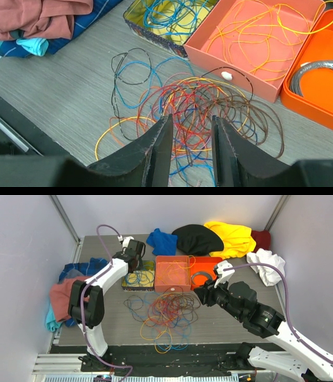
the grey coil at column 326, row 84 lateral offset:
Right: 9.0 inches
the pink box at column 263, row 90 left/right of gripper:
Right
